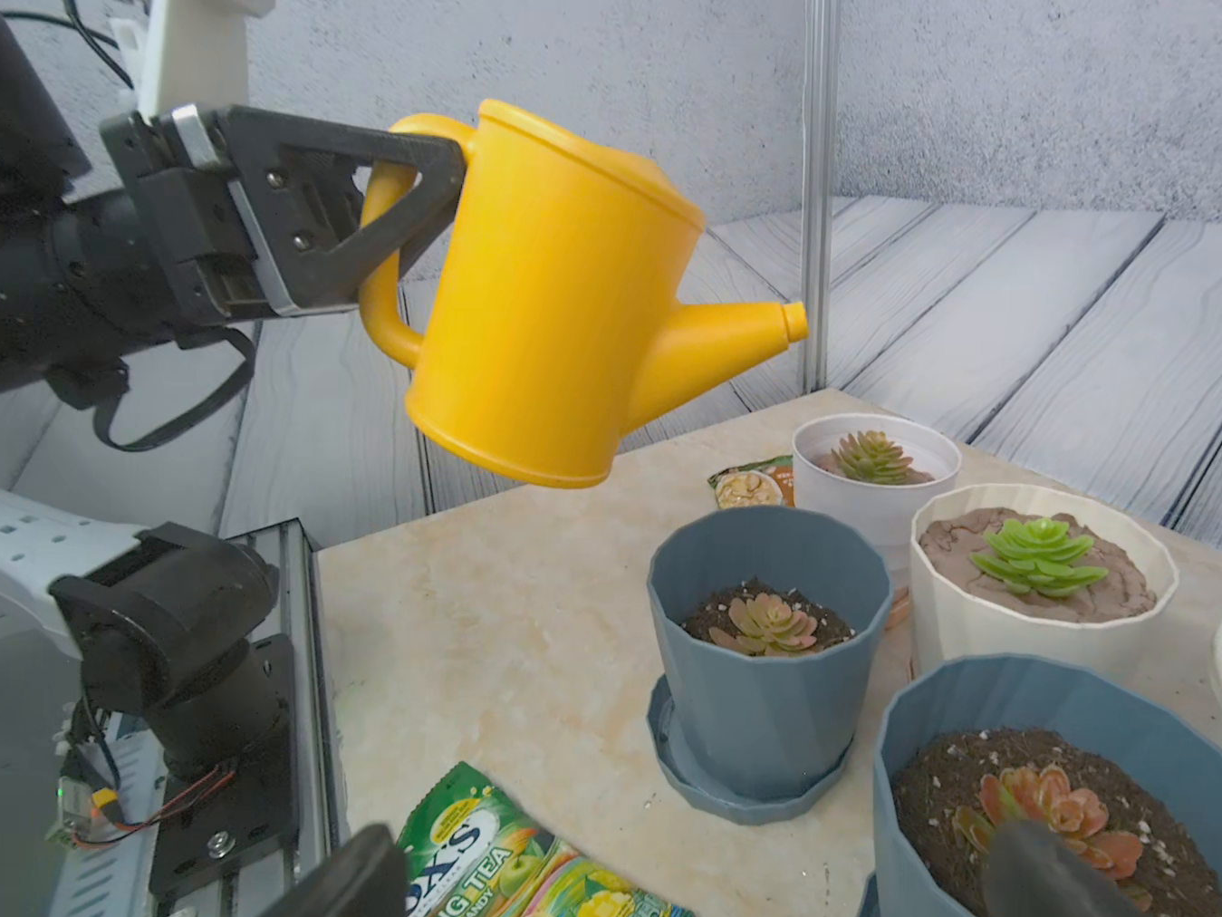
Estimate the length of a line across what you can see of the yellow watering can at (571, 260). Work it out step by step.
Real span ≈ 13.0 cm
Endpoints: (415, 424), (659, 169)
Span in the image = √((659 - 415)² + (424 - 169)²) = 353 px
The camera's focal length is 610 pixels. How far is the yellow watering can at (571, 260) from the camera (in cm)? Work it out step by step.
Depth = focal length · real span / span in the image = 610 · 13.0 / 353 = 22.5 cm
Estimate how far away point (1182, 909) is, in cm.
21.5
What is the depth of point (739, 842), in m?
0.34
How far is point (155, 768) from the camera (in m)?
0.41
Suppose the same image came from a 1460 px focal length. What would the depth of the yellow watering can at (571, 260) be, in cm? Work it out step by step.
Depth = focal length · real span / span in the image = 1460 · 13.0 / 353 = 53.8 cm
